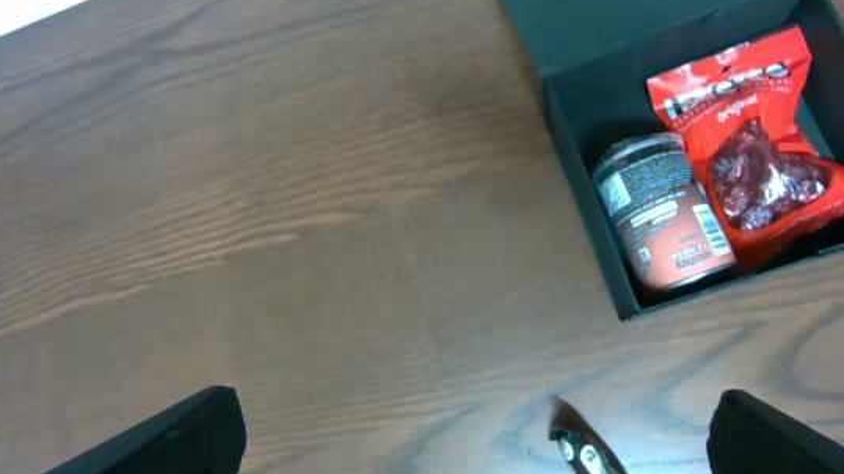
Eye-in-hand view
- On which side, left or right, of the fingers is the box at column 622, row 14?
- right
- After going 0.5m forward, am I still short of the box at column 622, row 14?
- nope
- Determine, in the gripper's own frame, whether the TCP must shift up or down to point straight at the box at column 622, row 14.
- up
